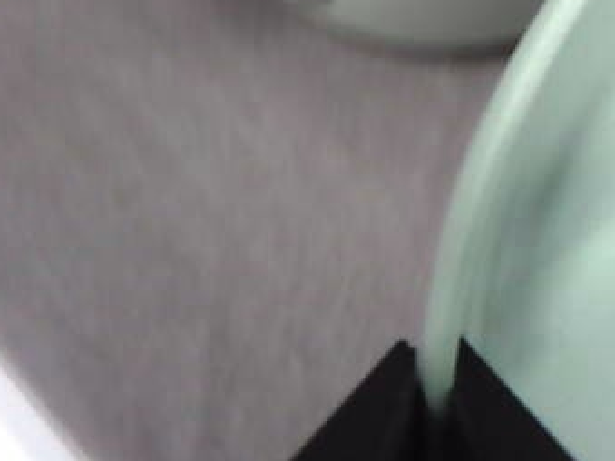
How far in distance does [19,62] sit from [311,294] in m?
0.179

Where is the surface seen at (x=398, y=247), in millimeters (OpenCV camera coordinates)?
(43, 9, 394)

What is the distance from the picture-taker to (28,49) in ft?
1.361

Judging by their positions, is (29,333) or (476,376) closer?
(476,376)

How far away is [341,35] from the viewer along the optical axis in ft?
1.369

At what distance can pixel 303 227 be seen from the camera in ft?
1.301

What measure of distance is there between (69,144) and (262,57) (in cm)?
9.9

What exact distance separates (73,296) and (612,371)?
29.8 cm

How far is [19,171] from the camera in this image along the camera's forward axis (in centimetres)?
40.4

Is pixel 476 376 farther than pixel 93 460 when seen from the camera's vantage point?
No

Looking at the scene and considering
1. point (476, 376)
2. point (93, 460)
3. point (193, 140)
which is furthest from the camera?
point (193, 140)

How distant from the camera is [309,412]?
1.245ft

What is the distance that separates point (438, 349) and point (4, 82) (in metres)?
0.350

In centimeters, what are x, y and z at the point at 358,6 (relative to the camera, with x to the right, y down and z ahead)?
(2.1, -9.7, 35.1)

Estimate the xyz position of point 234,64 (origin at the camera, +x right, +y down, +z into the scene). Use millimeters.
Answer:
(-36, -83, 414)

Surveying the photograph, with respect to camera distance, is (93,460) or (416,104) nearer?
(93,460)

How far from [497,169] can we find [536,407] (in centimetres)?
4.9

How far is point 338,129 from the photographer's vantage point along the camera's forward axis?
0.406m

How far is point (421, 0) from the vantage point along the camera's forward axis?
1.100 ft

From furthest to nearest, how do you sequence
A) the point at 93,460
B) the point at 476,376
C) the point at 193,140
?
the point at 193,140 → the point at 93,460 → the point at 476,376

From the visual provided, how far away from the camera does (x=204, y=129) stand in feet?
1.336

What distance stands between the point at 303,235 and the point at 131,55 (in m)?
0.123

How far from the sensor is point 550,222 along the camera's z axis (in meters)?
0.128
